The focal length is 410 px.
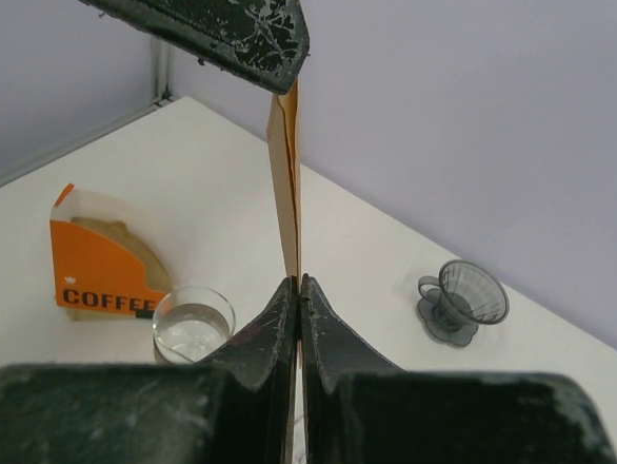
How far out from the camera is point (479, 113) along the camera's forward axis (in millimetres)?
590

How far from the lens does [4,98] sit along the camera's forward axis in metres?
0.58

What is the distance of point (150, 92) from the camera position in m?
0.83

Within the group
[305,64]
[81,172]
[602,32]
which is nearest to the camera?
[602,32]

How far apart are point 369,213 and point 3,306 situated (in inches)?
21.42

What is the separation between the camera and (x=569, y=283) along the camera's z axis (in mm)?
670

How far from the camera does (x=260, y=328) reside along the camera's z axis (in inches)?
3.73

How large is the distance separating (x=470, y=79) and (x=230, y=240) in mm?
413

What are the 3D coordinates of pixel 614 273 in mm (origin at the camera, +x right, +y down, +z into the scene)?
(471, 64, 627)

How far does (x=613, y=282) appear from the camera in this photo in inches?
25.00

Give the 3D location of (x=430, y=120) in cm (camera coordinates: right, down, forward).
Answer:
(18.7, -17.1, 63.0)

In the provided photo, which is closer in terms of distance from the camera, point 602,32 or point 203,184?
point 602,32

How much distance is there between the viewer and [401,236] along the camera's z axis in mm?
724

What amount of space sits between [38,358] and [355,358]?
1.567ft

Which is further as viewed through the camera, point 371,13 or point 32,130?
point 32,130

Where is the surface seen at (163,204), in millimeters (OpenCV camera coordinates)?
(-219, -42, 625)

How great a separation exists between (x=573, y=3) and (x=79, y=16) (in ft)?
2.20

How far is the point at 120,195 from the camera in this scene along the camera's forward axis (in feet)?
2.01

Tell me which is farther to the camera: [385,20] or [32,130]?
[32,130]

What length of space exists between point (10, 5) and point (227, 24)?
2.076 feet

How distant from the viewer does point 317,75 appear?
2.216 ft

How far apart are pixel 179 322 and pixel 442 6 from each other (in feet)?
1.67

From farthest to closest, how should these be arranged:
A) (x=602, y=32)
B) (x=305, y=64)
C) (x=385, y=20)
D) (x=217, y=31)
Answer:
(x=305, y=64), (x=385, y=20), (x=602, y=32), (x=217, y=31)
